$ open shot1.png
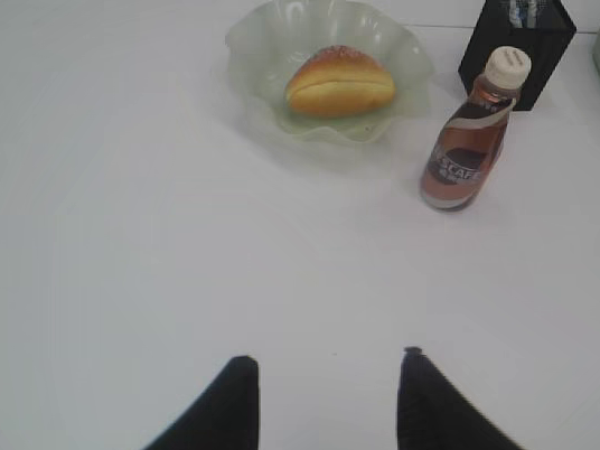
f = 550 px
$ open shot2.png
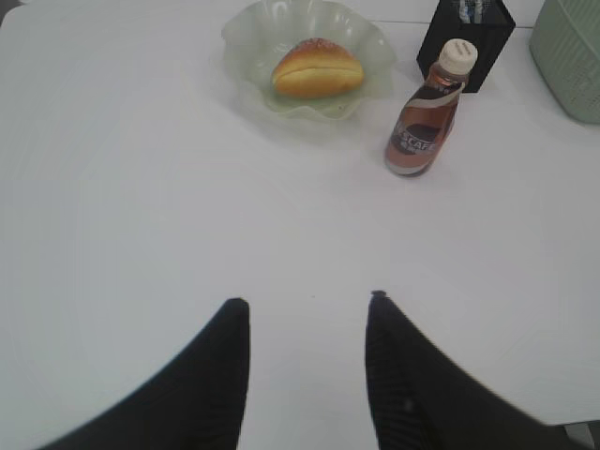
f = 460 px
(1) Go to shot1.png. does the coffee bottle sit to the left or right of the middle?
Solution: Right
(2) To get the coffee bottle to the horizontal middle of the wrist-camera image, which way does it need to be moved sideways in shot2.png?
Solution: Left
